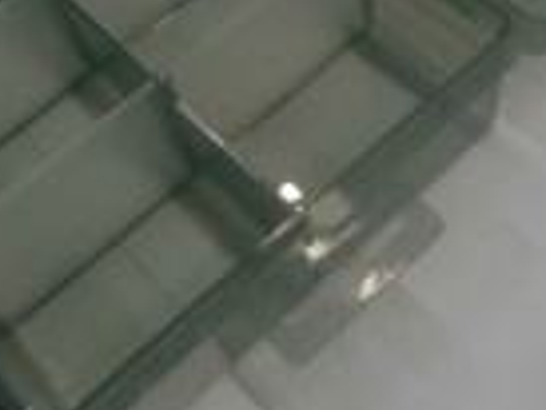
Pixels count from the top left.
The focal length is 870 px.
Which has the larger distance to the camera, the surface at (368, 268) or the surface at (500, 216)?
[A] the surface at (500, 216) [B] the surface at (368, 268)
A
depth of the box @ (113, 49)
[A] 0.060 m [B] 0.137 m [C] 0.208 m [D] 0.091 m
C
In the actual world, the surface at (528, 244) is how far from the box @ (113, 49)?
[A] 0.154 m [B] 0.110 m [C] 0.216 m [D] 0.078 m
B
